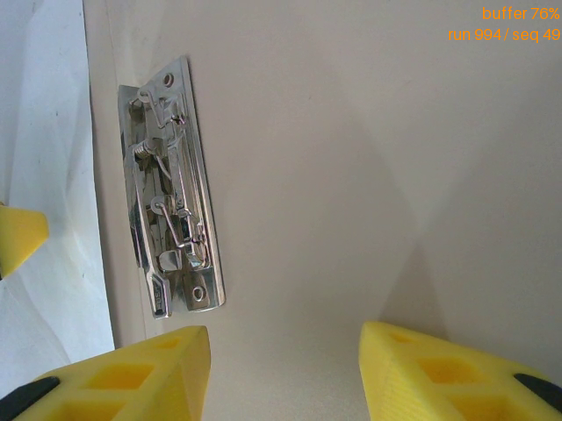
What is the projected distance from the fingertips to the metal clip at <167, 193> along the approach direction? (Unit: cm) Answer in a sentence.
In the pointing direction, the distance still to close between the jaws and the metal clip at <167, 193> is 5.4 centimeters.
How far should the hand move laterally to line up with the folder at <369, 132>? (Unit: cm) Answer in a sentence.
The lateral offset of the folder at <369, 132> from the gripper fingertips is 2.4 centimeters to the right.
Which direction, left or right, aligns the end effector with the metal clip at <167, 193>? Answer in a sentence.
Aligning the TCP with the metal clip at <167, 193> requires a shift to the left.
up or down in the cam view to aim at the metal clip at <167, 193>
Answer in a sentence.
In my own camera frame, to point at the metal clip at <167, 193> I have to go up.
